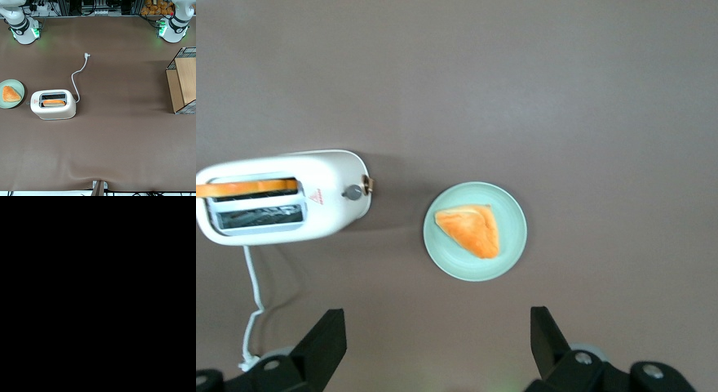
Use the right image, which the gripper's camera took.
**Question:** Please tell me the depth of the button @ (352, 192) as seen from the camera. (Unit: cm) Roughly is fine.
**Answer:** ~47 centimeters

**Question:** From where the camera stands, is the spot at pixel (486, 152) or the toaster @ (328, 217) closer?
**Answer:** The toaster @ (328, 217)

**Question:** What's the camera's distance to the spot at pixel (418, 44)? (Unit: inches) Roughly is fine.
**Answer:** ~23 inches

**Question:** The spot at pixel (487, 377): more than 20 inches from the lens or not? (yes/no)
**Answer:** Yes

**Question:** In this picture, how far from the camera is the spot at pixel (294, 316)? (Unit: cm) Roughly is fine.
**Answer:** ~66 centimeters

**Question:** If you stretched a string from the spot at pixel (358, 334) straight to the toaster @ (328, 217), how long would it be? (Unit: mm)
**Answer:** ~334 millimeters

